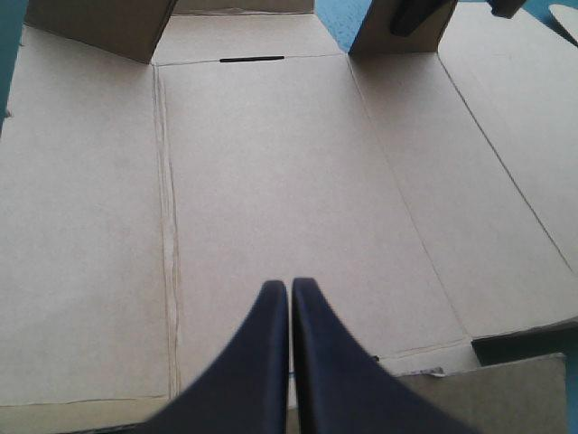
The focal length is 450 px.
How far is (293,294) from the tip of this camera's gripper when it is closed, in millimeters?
17

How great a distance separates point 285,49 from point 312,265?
0.26m

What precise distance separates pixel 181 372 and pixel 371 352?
0.368ft

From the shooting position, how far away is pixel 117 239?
301mm

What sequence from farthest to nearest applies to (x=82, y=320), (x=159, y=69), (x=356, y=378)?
(x=159, y=69) > (x=82, y=320) > (x=356, y=378)

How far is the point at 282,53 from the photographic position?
458 millimetres

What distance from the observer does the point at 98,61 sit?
1.359 ft

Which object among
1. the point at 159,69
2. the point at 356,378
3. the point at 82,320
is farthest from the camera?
the point at 159,69

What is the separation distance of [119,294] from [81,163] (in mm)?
117

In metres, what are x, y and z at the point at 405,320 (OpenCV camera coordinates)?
(0.077, 0.081, 0.287)

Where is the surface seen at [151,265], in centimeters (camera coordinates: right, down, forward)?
(-8.7, 4.6, 29.2)

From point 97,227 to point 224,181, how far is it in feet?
0.31

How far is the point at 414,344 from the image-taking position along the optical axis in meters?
0.28

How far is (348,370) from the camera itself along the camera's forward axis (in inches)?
2.94

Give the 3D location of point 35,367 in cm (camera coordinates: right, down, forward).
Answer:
(-13.5, 9.3, 24.3)

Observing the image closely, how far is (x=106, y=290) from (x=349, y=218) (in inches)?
6.82

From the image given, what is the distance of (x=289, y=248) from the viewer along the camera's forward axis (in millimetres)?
312

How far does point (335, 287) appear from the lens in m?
0.30

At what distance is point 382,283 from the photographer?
30.2 centimetres

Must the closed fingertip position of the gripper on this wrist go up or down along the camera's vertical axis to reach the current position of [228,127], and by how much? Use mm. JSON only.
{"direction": "up", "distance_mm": 89}

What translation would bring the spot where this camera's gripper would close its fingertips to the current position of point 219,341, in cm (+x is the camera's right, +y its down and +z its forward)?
(-4.0, 5.5, 14.5)

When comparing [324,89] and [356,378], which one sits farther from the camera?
[324,89]

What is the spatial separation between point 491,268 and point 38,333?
295 millimetres

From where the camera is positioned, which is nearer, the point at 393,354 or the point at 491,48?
the point at 393,354

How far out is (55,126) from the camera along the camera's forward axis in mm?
357

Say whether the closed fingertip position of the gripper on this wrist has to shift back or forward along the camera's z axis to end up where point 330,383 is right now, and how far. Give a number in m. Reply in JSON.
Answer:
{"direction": "back", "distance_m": 0.050}

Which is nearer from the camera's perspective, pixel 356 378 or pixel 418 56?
pixel 356 378
